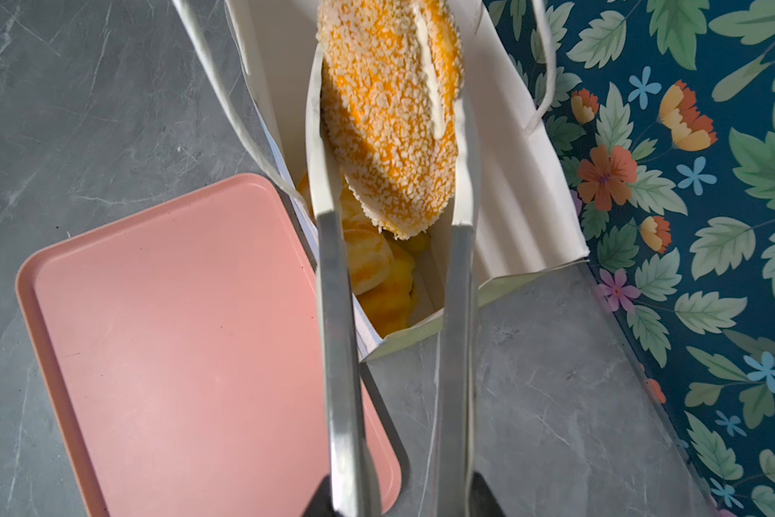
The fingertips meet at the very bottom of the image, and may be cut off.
- For alignment with the pink tray at pixel (192,337), what lateral step should the arm take?
A: 21.6 centimetres to the right
B: 21.6 centimetres to the left
- B: 21.6 centimetres to the left
